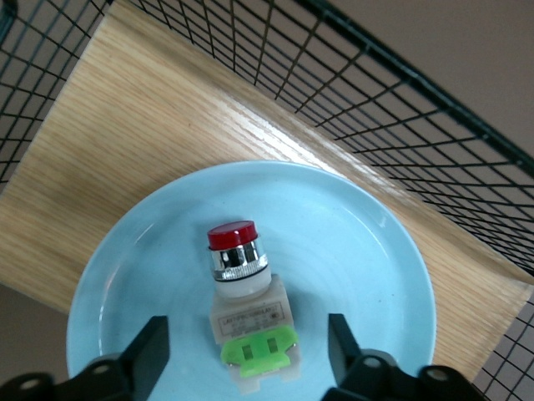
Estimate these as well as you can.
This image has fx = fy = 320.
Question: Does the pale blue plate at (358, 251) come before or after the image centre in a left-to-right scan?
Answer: after

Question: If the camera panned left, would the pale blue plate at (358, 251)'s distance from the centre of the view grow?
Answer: yes

